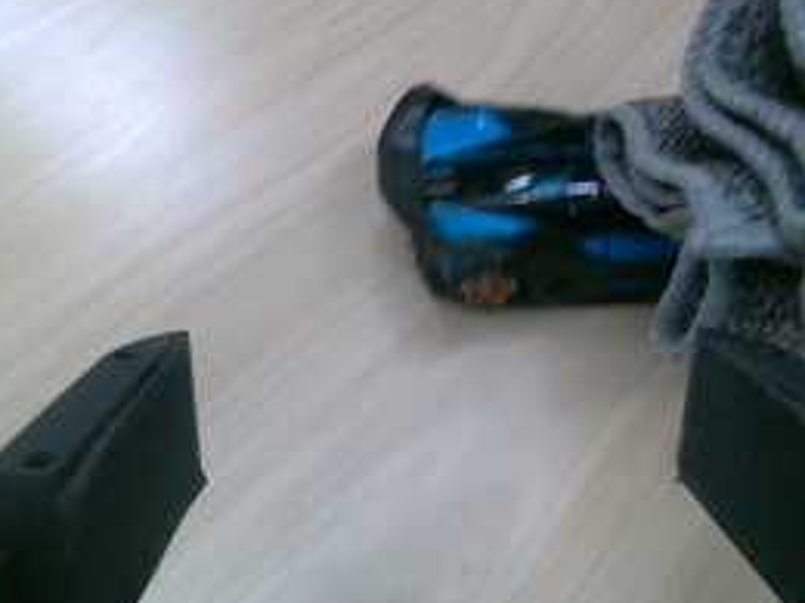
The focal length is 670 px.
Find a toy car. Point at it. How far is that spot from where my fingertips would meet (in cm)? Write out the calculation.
Where the fingertips would meet: at (432, 372), depth: about 11.4 cm
Toy car: at (527, 239), depth: about 18.8 cm
Forward = object depth - fingertip depth = 18.8 - 11.4 = 7.4 cm
Right of the fingertips: about 3.3 cm
Down from the fingertips: about -3.2 cm
Distance = sqrt(forward^2 + right^2 + down^2) = sqrt(7.4^2 + 3.3^2 + (-3.2)^2) = 8.7 cm
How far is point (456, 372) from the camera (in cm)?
19.7
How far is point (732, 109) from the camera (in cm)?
12.7
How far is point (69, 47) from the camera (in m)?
0.282
